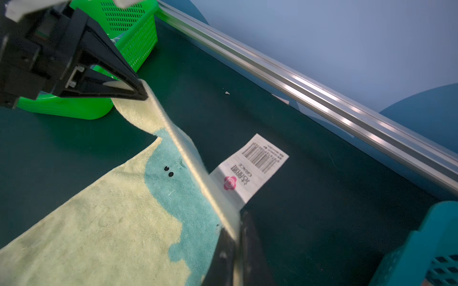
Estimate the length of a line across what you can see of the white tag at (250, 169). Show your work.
Real span ≈ 7.0 cm
Endpoints: (233, 154), (264, 183)
Apparent span = √((264 - 233)² + (183 - 154)²) = 42 px
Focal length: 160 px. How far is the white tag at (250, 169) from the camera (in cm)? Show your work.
Distance from the camera = focal length × real span / apparent span = 160 × 7.0 / 42 = 26.7 cm
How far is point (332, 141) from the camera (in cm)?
30.1
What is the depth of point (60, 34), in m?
0.111
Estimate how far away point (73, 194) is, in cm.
25.7
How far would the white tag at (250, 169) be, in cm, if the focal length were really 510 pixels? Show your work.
Distance from the camera = focal length × real span / apparent span = 510 × 7.0 / 42 = 85.0 cm
